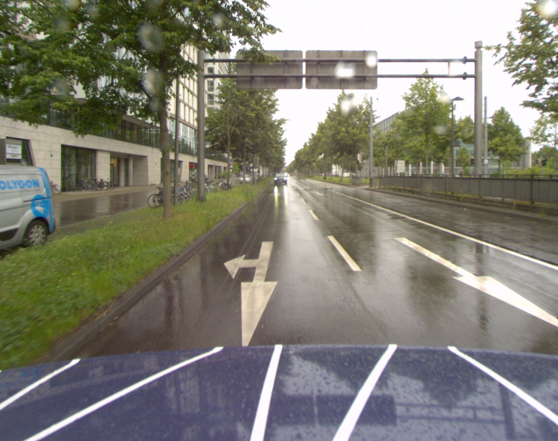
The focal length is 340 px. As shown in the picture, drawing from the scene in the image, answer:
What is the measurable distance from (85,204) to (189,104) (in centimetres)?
4400

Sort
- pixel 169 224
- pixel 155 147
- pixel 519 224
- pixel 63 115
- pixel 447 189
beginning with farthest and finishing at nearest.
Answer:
1. pixel 155 147
2. pixel 447 189
3. pixel 519 224
4. pixel 169 224
5. pixel 63 115

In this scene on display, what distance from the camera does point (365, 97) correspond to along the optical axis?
3742cm

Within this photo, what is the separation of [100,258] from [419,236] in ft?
24.1

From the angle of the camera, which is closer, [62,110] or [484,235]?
[62,110]

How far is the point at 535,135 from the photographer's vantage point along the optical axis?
39.8 m

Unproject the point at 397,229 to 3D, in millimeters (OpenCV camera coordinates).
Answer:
(3453, 224, 9941)

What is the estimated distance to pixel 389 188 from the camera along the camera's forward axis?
24.6m

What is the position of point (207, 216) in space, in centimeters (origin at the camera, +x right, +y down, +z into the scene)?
(-219, -15, 1049)

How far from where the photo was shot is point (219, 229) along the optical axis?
1007 centimetres

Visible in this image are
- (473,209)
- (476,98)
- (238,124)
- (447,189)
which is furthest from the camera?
(238,124)

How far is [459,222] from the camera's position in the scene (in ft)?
49.6

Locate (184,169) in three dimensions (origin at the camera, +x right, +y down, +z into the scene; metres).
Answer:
(-15.57, -8.58, 54.92)

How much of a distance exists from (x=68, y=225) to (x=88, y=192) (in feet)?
56.9

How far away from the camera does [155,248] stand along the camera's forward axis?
6.78m

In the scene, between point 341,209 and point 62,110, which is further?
point 341,209

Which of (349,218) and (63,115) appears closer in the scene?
(63,115)

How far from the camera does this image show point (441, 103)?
1758 centimetres

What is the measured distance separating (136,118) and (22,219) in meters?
4.86

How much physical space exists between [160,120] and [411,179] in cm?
1621

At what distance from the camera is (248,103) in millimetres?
27298

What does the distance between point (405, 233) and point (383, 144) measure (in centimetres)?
6400

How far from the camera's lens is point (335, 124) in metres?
37.7
